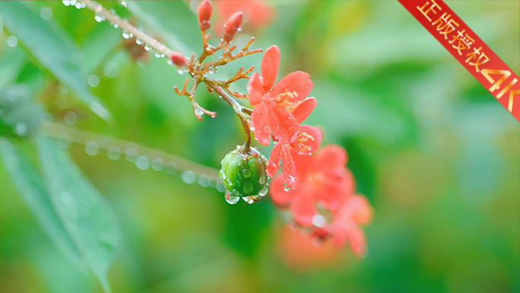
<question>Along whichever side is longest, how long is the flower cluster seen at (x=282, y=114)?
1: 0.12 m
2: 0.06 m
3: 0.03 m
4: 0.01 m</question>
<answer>3</answer>
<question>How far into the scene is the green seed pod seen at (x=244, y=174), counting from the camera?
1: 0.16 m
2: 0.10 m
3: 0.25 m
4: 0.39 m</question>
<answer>1</answer>
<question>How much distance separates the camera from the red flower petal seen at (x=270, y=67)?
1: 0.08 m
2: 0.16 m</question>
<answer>2</answer>
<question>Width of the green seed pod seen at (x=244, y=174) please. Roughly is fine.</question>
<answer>0.01 m</answer>
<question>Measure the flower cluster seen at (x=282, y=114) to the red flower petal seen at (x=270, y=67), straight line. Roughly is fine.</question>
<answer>0.01 m</answer>
